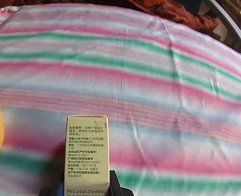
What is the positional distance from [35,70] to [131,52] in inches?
5.05

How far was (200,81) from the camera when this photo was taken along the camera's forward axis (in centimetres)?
21.7

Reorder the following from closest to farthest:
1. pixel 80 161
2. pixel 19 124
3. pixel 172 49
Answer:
1. pixel 80 161
2. pixel 19 124
3. pixel 172 49

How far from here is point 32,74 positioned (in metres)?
0.175

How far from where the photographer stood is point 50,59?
191mm

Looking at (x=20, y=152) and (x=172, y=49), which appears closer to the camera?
(x=20, y=152)

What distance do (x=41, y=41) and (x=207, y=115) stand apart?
0.245 meters

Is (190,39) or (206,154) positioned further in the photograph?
(190,39)

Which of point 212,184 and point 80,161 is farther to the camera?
point 212,184

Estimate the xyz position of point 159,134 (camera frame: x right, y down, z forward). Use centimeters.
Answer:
(4.1, 3.5, 16.1)

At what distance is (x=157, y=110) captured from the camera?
0.582 ft

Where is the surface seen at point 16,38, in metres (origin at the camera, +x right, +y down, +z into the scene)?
(-0.156, -0.103, 0.209)

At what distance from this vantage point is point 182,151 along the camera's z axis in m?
0.156

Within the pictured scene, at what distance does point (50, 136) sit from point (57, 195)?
7.3 centimetres

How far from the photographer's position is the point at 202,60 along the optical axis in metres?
0.248

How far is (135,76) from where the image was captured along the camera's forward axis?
0.646 feet

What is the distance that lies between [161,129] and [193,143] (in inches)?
1.66

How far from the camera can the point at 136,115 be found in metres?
0.168

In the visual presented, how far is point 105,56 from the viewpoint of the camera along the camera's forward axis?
0.681ft

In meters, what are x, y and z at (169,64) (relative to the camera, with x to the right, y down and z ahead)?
(0.070, -0.048, 0.222)

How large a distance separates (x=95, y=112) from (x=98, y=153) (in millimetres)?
61

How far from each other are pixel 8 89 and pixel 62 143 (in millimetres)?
96

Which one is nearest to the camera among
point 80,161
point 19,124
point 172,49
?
point 80,161
